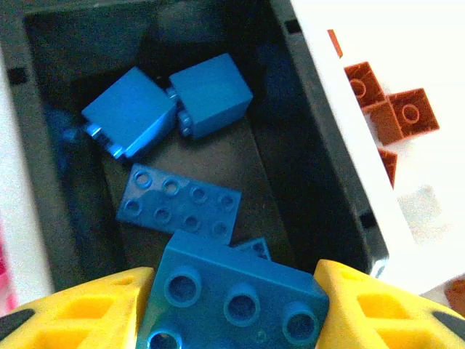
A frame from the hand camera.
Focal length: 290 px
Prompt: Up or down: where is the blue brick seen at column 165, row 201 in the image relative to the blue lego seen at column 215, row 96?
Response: down

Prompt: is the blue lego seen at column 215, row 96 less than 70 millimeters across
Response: yes

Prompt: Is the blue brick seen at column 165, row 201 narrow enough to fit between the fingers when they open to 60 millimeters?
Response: yes

